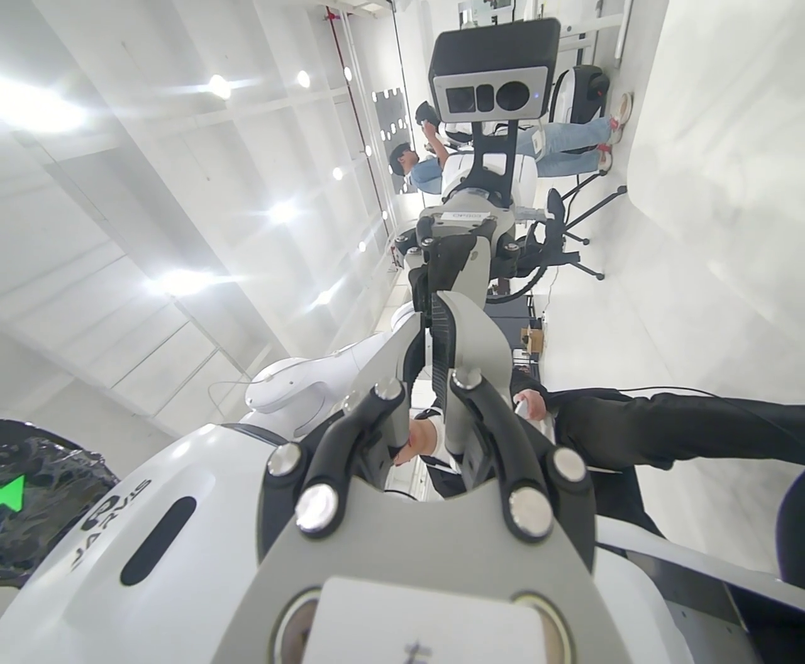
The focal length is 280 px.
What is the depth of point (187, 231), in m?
3.083
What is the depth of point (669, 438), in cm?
61.0
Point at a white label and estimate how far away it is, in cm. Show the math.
Pixel: (365, 623)
Edge pixels: (314, 620), (539, 620)
Span in pixels = 539 - 314 = 225 px
Real span ≈ 3.4 cm
Distance = focal length · real span / span in pixels = 280 · 3.4 / 225 = 4.2 cm
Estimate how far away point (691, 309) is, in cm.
126.8
